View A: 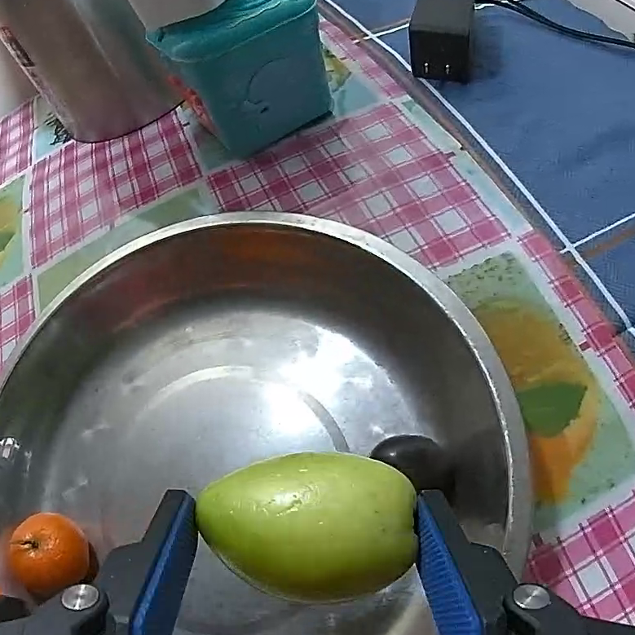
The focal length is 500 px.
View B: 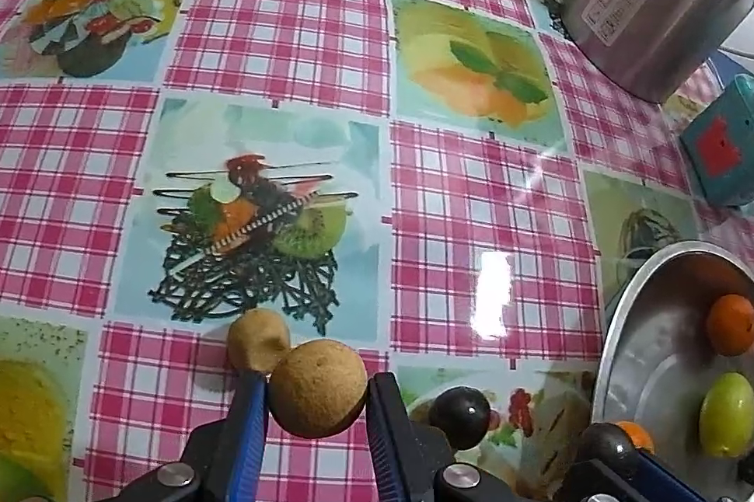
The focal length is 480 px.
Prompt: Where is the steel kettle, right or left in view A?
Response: Left

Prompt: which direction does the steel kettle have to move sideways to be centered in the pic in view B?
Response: Left

